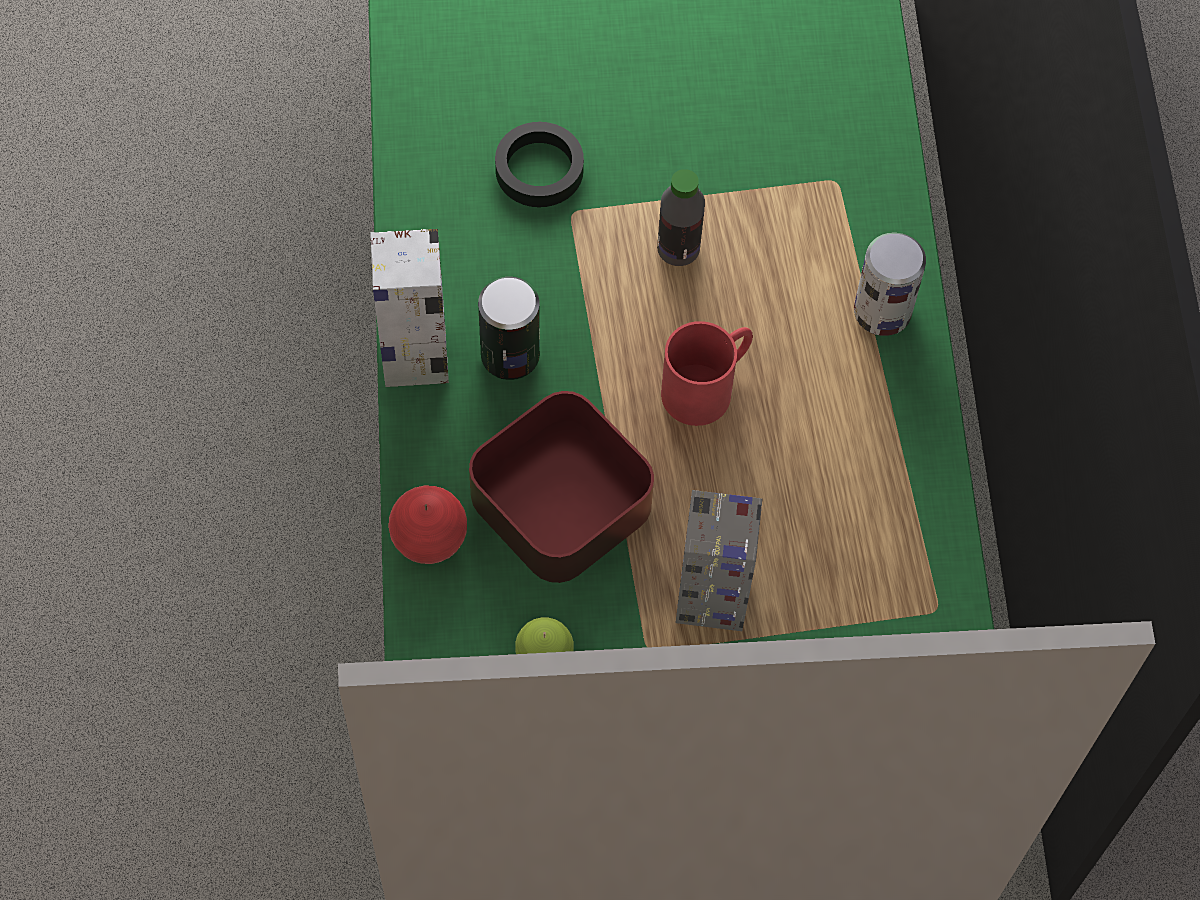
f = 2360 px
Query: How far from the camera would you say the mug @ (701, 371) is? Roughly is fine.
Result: 9 ft
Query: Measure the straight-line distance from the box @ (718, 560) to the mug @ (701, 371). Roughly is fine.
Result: 1 ft
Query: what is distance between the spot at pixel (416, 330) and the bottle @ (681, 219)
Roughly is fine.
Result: 1 ft
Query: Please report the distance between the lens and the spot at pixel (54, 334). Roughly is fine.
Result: 12 ft
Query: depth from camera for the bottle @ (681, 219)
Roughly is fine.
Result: 9 ft
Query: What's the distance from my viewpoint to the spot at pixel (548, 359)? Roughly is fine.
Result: 9 ft
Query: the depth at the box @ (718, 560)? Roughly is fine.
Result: 8 ft
